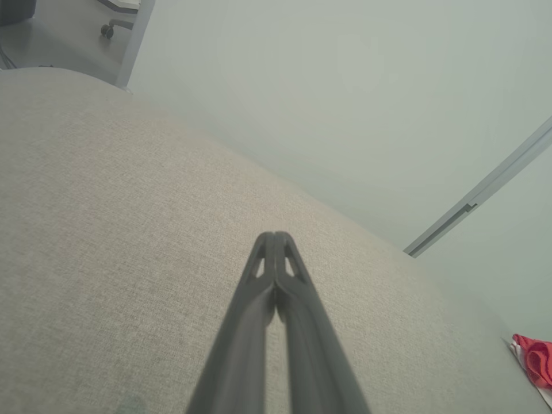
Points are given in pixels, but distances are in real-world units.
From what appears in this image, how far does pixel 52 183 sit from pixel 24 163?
31 mm

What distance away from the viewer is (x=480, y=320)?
0.505 meters

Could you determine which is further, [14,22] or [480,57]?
[14,22]

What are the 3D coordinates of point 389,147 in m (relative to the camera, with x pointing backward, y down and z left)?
(-0.768, -0.162, -0.311)

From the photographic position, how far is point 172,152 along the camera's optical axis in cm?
35.9

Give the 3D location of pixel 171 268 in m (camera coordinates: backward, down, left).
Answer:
(-0.221, 0.049, 0.083)

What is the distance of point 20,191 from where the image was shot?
0.667 feet

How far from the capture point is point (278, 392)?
194 millimetres

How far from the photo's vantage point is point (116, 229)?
222mm

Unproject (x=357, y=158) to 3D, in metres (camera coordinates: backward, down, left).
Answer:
(-0.787, -0.133, -0.228)

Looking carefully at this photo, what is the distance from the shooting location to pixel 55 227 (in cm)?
19.6

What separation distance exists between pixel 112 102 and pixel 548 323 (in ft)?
5.158

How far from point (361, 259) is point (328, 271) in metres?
0.100

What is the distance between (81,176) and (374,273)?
1.202 feet

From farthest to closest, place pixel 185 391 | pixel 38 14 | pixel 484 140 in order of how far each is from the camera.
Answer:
pixel 38 14, pixel 484 140, pixel 185 391

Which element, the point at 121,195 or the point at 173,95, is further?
the point at 173,95

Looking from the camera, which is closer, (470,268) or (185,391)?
(185,391)

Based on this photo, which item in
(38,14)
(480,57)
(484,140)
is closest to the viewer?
(480,57)

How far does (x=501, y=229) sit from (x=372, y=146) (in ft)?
1.723

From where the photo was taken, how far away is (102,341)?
0.161 meters

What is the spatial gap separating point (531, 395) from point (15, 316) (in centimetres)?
64.3

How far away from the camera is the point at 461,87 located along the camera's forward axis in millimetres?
692

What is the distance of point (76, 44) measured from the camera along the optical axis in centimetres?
151.0
